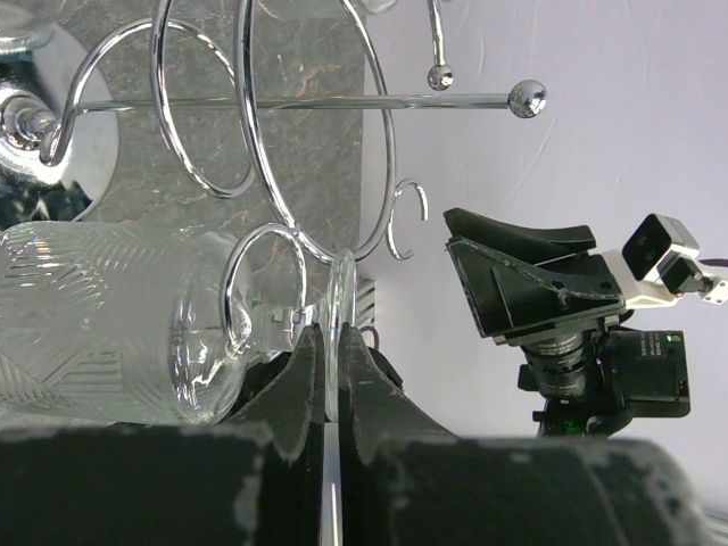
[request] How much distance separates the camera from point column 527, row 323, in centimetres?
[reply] about 37.2 centimetres
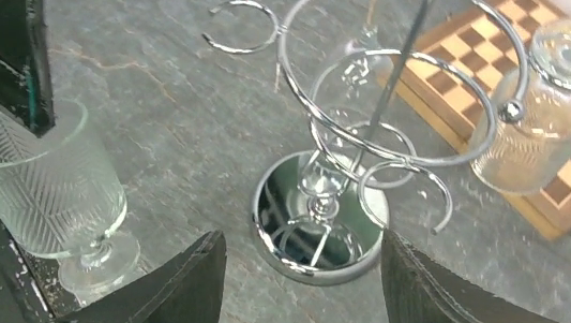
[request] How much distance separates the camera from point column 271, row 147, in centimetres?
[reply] about 52.0 centimetres
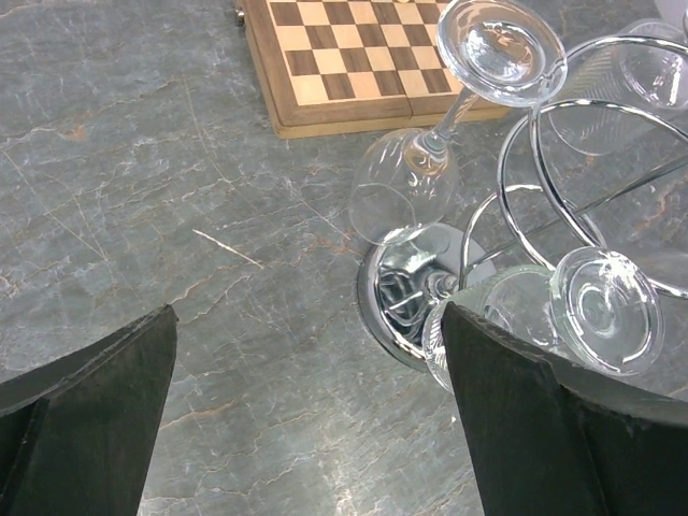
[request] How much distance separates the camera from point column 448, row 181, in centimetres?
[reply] about 34.1 centimetres
